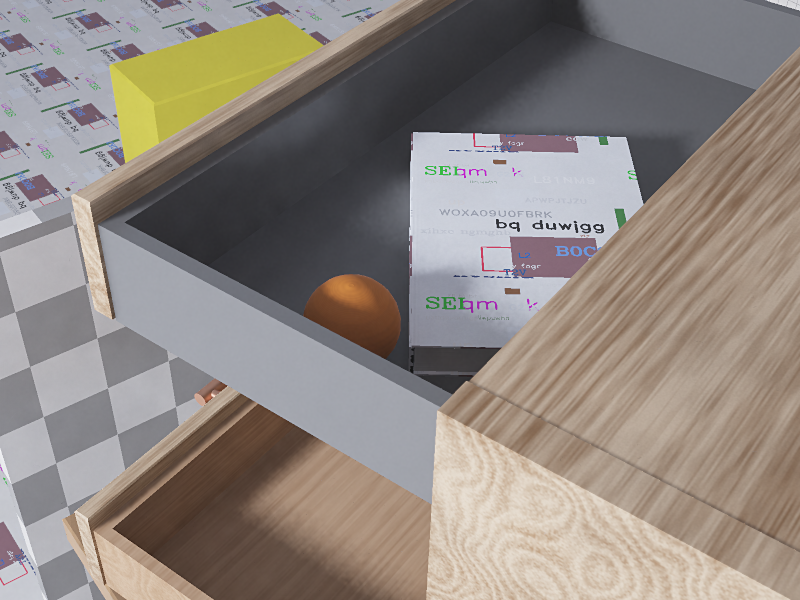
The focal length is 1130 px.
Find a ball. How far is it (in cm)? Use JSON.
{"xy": [357, 312], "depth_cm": 46.9}
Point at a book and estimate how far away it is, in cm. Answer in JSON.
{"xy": [503, 234], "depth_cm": 54.6}
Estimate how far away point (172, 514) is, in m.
0.736
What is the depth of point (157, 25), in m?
3.108
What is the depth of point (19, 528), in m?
1.799
